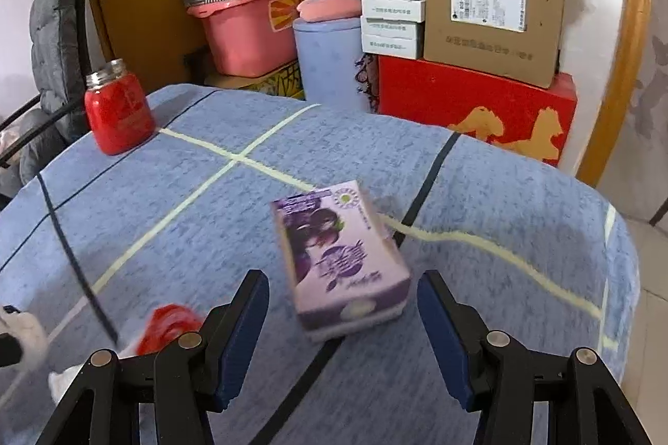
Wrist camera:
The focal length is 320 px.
Question: Looking at the small red jar, would the purple box at (347, 269) have to come closer to the camera or go farther from it to end up there?
Answer: Farther.

Question: Is the gripper opening of 10 cm too narrow to fit around the purple box at (347, 269)?
Answer: No.

Question: Tell me whether the small red jar needs to go down or up in the image to reach the purple box at (347, 269).
Answer: Down.

